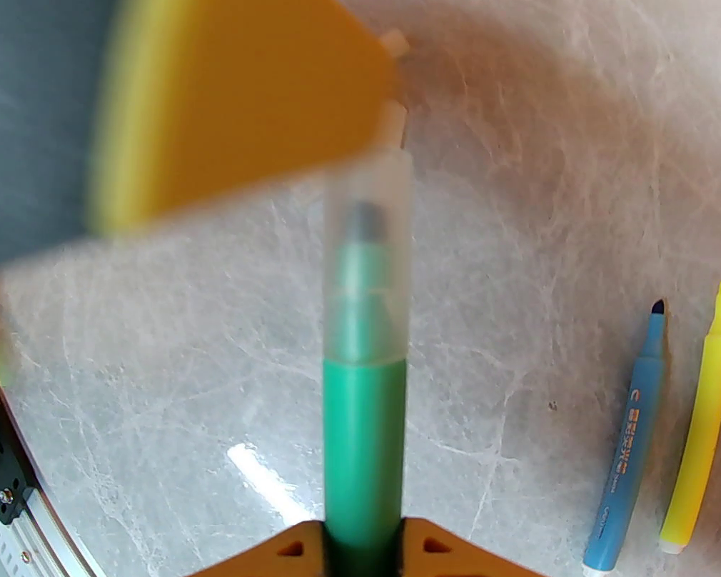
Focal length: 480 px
Q: is the camera less than 0.041 metres away from the translucent pen cap at (x=368, y=254)
A: No.
Q: How far is the green pen at (x=363, y=438) from me, looking through this camera in m? Number only.
A: 0.078
Q: Which one is closer up, the spot at pixel (x=657, y=128) or the spot at pixel (x=193, y=81)?
A: spot at pixel (x=193, y=81)
Q: Estimate the camera's range to the spot at pixel (x=507, y=334). Use m. Number only.
A: 0.204
Q: I'd like to know the distance between the spot at pixel (x=193, y=81) and the spot at pixel (x=507, y=334). Use m. Number only.
A: 0.186
Q: Looking at this photo, would you say the spot at pixel (x=159, y=559) is nearer to the camera than the spot at pixel (x=543, y=458)?
A: No.
Q: Please give distance of the green pen at (x=363, y=438) from the translucent pen cap at (x=368, y=254). Use m. Number only.
A: 0.031
